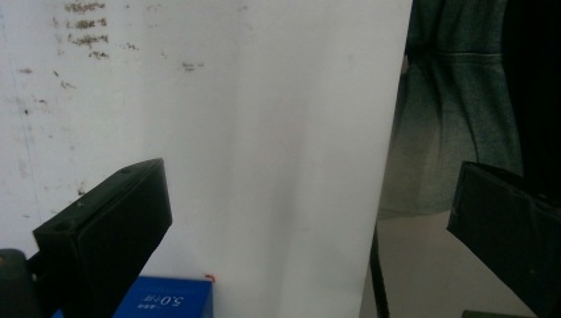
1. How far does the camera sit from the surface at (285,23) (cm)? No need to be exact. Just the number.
21
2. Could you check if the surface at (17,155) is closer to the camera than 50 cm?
yep
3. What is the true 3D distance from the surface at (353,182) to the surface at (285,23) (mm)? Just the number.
136
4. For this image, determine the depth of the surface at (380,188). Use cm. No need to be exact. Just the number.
24
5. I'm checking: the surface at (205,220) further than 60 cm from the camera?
nope
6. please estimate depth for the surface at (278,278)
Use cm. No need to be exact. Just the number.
27
